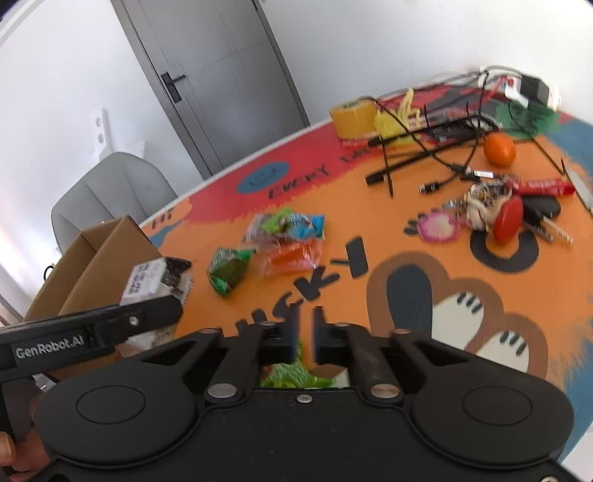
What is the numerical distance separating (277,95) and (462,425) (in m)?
2.051

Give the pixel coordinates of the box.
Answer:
(92, 252)

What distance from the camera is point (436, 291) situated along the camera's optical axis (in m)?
0.192

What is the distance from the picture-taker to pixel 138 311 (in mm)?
125

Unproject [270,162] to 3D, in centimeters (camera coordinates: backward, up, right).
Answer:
(-48.5, 14.9, -6.2)

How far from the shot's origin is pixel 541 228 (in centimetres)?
18.2

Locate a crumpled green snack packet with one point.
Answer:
(289, 373)

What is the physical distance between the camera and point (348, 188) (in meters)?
0.334

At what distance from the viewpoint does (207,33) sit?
52.97 inches

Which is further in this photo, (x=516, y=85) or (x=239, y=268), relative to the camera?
(x=516, y=85)

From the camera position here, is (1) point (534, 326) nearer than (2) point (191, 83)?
Yes

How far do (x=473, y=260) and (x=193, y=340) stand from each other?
21.1cm

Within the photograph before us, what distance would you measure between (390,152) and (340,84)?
1.029 meters

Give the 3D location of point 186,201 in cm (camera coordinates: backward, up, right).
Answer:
(-51.0, 8.5, -23.4)

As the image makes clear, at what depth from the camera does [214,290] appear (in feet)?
0.905

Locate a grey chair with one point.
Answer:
(112, 195)

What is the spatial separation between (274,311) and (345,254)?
0.082 meters

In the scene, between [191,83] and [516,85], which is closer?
[516,85]

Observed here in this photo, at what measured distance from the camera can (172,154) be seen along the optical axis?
67.08 inches

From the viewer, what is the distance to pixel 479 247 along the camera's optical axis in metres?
0.203
